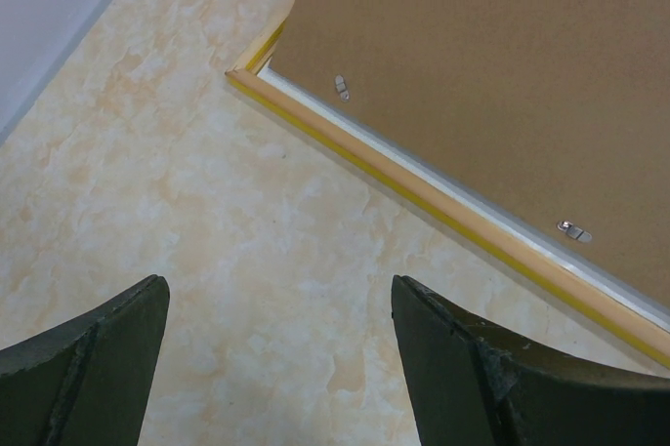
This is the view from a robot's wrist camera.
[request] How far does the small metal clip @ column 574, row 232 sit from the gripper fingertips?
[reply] I estimate 26.6 cm.
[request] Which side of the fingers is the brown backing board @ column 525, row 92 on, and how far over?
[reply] 17.9 cm right, approximately.
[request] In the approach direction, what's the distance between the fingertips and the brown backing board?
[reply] Approx. 19.2 cm.
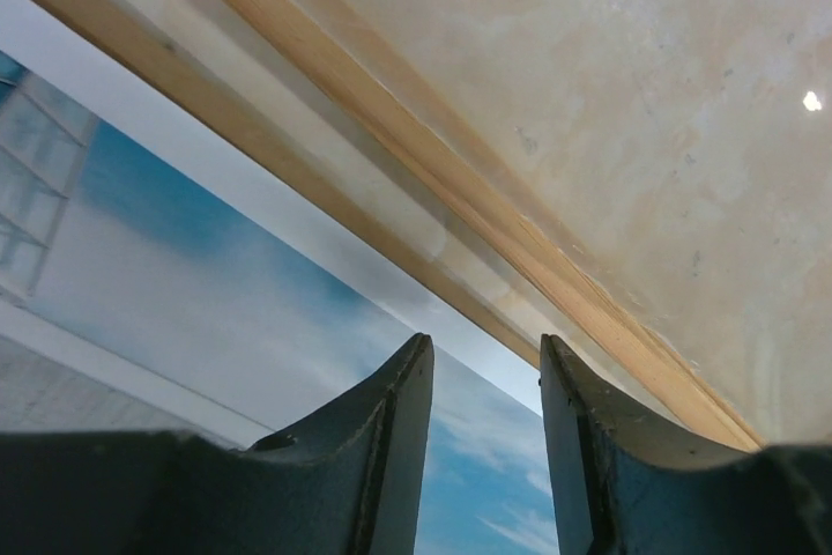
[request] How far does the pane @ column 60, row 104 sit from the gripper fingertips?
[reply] I estimate 12.4 cm.
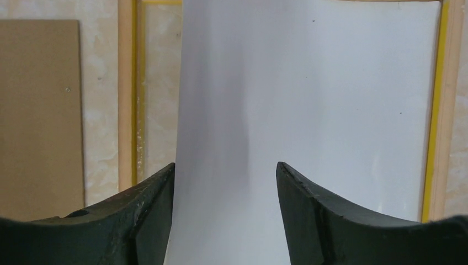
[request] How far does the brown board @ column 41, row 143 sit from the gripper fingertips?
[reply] I estimate 24.6 cm.
